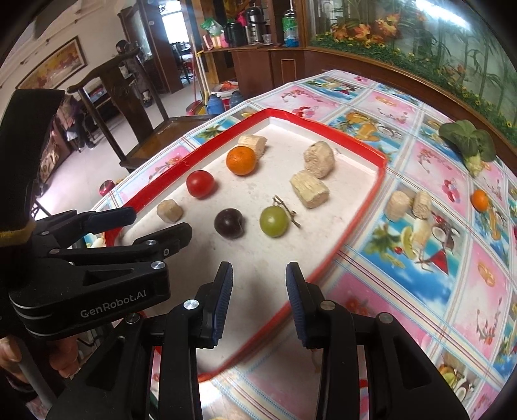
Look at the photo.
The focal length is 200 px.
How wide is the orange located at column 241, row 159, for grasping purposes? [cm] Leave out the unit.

3.4

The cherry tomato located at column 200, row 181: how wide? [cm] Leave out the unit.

3.1

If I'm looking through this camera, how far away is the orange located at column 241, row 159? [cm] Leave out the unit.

21.3

